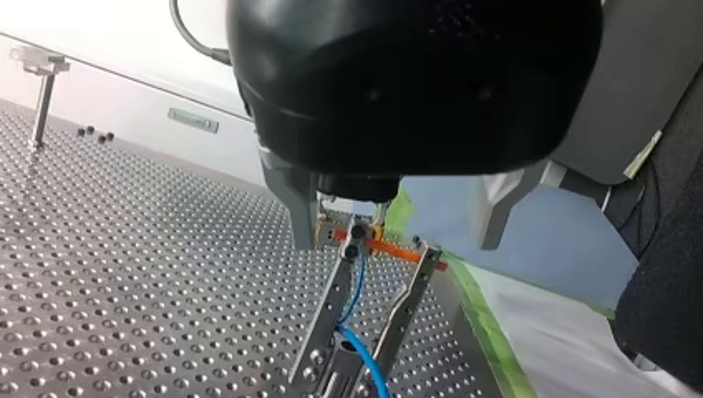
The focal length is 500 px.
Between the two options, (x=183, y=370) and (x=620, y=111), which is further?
(x=620, y=111)

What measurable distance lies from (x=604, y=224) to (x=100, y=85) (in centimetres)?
122.9

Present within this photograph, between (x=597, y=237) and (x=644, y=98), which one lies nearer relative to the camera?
(x=597, y=237)

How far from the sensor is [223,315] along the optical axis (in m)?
0.401

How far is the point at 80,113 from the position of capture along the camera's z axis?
115.6 centimetres

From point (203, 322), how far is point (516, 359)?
323 mm

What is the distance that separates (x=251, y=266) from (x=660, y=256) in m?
0.649

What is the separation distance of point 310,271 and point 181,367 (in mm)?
236

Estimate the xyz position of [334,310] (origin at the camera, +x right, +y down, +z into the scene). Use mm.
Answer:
(-8, 32, 167)

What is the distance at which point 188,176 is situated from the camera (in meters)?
0.713

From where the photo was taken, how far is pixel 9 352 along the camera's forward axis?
28.4cm

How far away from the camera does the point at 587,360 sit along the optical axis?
637 millimetres

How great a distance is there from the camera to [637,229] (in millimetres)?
1188

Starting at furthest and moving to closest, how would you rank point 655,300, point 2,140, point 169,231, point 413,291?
point 655,300
point 2,140
point 169,231
point 413,291

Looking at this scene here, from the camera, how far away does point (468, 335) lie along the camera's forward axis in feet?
1.758

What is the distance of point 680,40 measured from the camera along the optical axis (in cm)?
117.9

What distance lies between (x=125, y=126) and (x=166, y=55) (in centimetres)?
19.9

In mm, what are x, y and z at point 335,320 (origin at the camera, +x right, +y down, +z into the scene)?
(-7, 36, 169)

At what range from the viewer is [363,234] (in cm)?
15.9

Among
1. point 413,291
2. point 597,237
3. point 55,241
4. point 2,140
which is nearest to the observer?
point 413,291

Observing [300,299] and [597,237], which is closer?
[300,299]

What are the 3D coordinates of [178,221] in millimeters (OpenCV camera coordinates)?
(-195, 7, 549)

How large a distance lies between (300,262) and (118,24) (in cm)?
95.4
